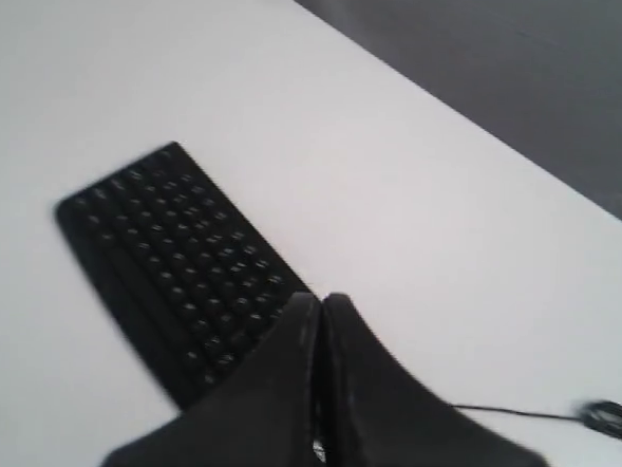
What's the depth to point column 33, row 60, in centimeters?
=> 62.8 centimeters
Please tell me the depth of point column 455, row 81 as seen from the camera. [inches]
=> 44.3 inches
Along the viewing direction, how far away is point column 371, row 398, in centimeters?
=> 7.3 centimeters
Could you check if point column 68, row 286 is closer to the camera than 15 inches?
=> nope
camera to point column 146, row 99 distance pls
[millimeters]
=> 606 millimeters
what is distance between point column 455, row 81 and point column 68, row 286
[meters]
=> 0.922 meters
